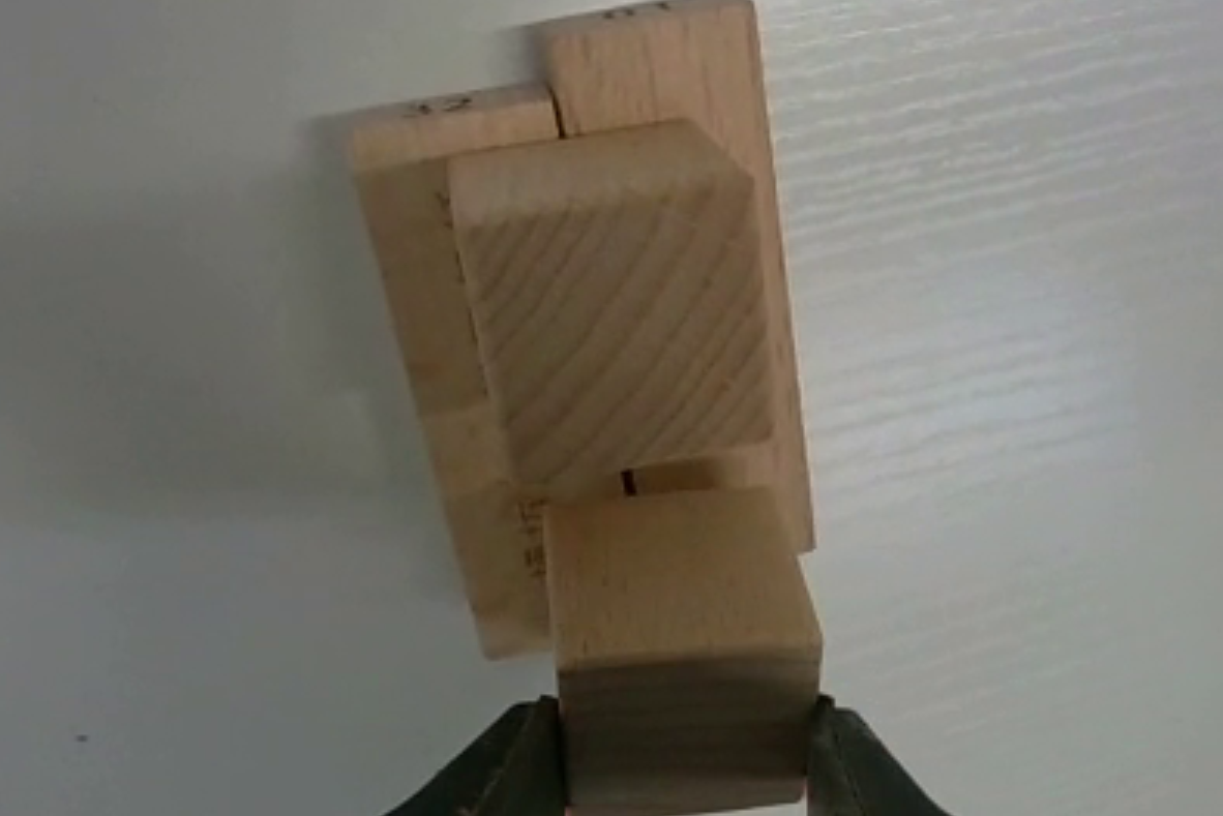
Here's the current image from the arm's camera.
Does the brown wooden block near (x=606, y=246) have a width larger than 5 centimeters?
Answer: No.
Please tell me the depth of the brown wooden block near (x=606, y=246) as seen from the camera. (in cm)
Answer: 12.0 centimeters.
